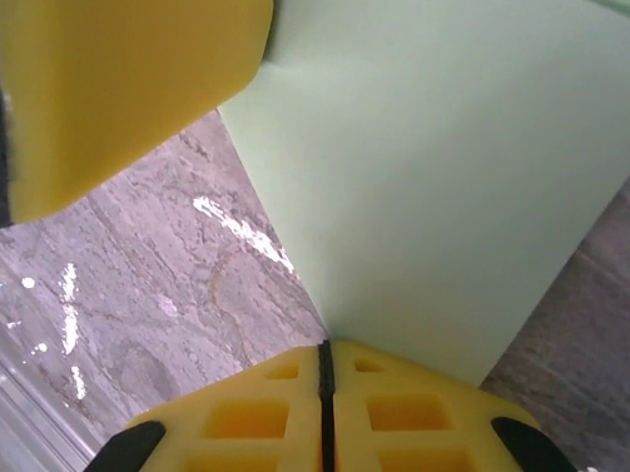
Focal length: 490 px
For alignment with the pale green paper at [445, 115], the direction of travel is right.
